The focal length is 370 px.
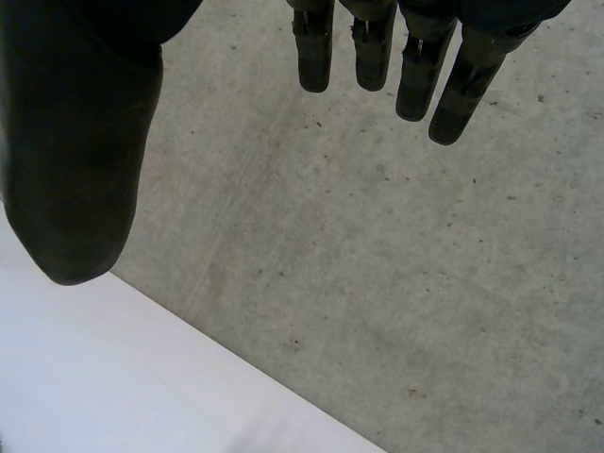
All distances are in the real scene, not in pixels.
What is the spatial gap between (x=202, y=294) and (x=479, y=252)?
477mm

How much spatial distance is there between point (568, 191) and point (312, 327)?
1.451 feet

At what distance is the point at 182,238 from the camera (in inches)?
27.34

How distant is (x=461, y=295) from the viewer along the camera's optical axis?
57.3cm

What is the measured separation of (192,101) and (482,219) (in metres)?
0.542

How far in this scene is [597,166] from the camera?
0.530m

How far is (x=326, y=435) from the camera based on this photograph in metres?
0.564

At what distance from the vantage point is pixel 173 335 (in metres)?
0.626

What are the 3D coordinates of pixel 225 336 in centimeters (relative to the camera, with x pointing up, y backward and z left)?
(-20.4, -67.1, 13.3)

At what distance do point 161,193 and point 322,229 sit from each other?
317 mm

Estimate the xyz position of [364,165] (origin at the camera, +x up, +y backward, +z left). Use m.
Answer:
(0.095, -0.612, -0.108)

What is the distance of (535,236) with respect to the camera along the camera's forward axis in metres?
0.549

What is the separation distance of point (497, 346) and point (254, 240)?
423 mm

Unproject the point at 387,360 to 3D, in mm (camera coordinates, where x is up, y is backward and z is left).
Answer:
(-223, -600, -143)

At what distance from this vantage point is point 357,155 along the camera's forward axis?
615 mm

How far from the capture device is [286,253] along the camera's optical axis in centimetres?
64.4

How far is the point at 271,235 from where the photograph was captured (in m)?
0.651

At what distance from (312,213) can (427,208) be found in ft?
0.610
